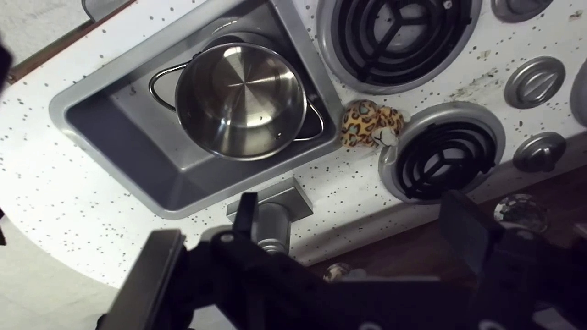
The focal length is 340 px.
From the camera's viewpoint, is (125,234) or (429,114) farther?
(125,234)

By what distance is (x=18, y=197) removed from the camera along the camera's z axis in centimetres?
38.7

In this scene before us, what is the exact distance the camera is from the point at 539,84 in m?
0.33

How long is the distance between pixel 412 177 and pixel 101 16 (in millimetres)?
339

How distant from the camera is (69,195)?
1.282 feet

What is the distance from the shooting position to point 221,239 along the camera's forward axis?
4.42 inches

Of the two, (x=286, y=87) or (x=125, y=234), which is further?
(x=125, y=234)

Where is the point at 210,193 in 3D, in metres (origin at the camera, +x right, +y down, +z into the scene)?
(-0.098, 0.032, 0.399)

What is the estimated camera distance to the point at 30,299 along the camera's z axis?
1472 mm

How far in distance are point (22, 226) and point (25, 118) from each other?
0.539 ft

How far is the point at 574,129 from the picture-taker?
36.9cm

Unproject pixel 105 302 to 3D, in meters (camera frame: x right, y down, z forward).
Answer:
(-0.833, 0.604, 1.494)

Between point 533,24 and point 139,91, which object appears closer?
point 533,24

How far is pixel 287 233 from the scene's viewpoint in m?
0.39

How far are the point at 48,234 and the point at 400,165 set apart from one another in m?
0.44

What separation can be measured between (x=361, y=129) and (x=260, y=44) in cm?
12.4

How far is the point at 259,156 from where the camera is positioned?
0.36 meters

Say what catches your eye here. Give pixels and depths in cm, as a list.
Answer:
- counter (55, 183): 37.9 cm
- pot (240, 101): 35.1 cm
- sink (133, 142): 40.0 cm
- burner (443, 157): 36.6 cm
- faucet (274, 229): 37.5 cm
- doll (365, 123): 32.5 cm
